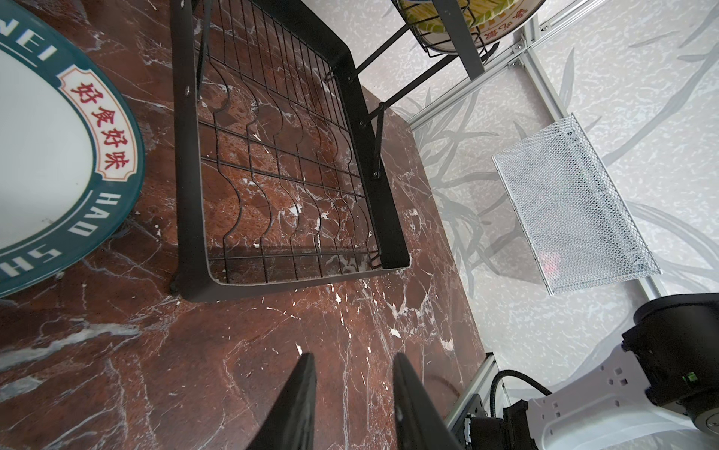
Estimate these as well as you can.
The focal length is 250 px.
Question: Does the end effector need a leftward or rightward shift to align with the plate at x=71, y=138?
Answer: Left, that's it.

Question: Along the approach axis only, how far from the fingertips to the plate at x=71, y=138?
Answer: 126 mm more.

